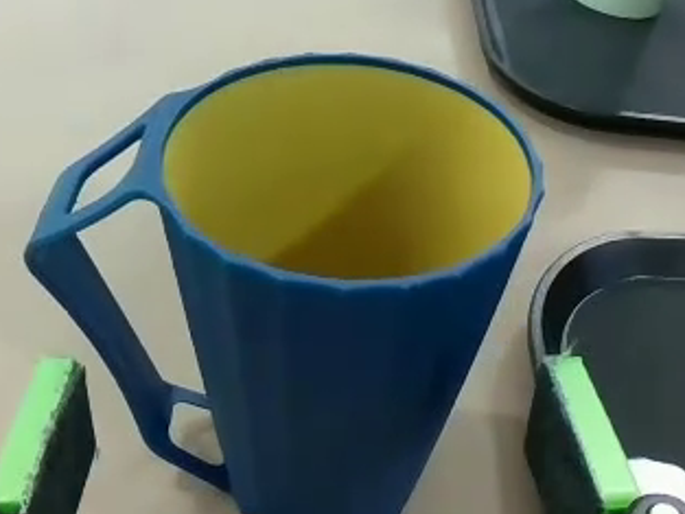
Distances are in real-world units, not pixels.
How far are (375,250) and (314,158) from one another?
0.106ft

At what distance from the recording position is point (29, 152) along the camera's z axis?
0.335 metres

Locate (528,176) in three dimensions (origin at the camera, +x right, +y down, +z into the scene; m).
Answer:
(0.037, -0.016, 0.155)

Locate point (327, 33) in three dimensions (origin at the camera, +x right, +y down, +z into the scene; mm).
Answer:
(-8, -123, 424)

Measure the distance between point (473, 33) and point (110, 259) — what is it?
0.252 metres

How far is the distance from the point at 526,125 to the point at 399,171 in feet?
0.637

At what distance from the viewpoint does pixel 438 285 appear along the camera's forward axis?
0.130 meters

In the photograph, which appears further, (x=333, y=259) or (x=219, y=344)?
(x=333, y=259)

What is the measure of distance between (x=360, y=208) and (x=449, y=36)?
259mm

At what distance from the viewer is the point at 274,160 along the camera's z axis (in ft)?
0.625

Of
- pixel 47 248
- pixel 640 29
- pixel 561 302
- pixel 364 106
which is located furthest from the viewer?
pixel 640 29

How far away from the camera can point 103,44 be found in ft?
1.331

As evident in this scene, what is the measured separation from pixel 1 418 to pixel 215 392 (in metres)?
0.108

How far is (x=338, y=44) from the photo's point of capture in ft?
1.359

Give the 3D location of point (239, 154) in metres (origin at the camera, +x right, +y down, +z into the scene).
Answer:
(-0.024, -0.024, 0.183)

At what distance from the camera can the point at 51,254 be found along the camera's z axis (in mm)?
160

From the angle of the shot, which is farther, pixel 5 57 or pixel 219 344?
pixel 5 57

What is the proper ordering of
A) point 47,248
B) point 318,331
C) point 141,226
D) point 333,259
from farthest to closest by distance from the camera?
point 141,226, point 333,259, point 47,248, point 318,331

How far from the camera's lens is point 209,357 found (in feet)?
0.526

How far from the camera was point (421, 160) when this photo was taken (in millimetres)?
190

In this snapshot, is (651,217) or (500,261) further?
(651,217)

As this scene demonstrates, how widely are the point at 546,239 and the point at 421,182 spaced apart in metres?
0.138

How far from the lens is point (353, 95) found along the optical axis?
18.4 centimetres
